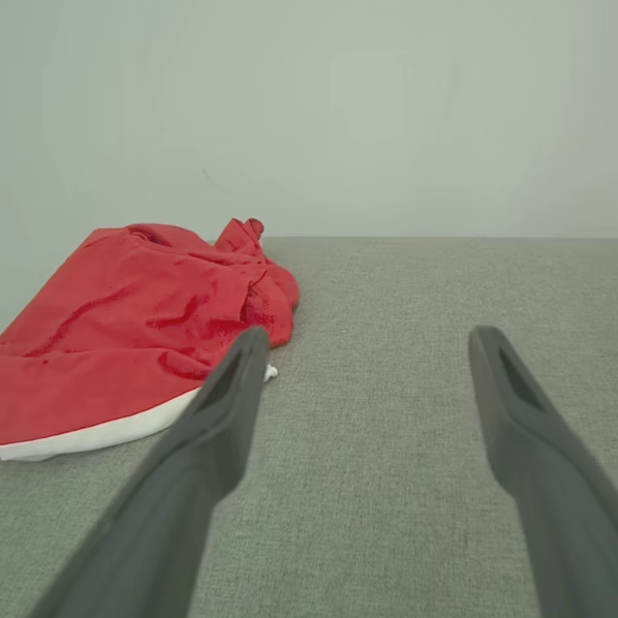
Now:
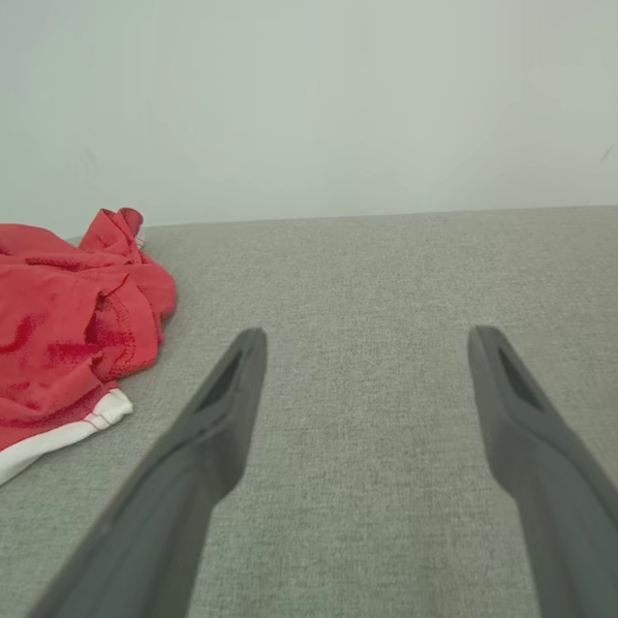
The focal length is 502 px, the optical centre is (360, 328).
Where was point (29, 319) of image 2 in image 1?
[195, 299]
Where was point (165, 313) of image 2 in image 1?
[294, 304]
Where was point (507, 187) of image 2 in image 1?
[577, 219]
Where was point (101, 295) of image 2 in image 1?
[250, 284]
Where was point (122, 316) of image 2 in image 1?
[266, 302]
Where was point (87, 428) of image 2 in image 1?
hidden
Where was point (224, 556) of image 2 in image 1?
[360, 482]
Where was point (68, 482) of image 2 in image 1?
hidden
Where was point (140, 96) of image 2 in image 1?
[254, 125]
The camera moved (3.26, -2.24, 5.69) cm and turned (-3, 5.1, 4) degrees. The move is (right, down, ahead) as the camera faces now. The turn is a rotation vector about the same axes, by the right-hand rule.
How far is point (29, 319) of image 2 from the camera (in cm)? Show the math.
In image 1: (195, 299)
Lens distortion: small
Corrected for the turn = (195, 299) rotated by (3, -5.1, -4) degrees = (140, 285)
Disparity in x = 140 - 29 = 111 px
Pixels from centre = 140 - 360 = -220 px
Depth = (focal length * move right - pixels from centre * move ahead) / disparity = (502 * 3.26 - (-220) * 5.69) / 111 = (1636.52 - (-1251.8)) / 111 = 2888.32 / 111 = 26.0 cm
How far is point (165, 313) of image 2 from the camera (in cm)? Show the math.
In image 1: (294, 304)
Lens distortion: small
Corrected for the turn = (294, 304) rotated by (3, -5.1, -4) degrees = (245, 283)
Disparity in x = 245 - 165 = 80 px
Pixels from centre = 245 - 360 = -115 px
Depth = (focal length * move right - pixels from centre * move ahead) / disparity = (502 * 3.26 - (-115) * 5.69) / 80 = (1636.52 - (-654.35)) / 80 = 2290.87 / 80 = 28.6 cm
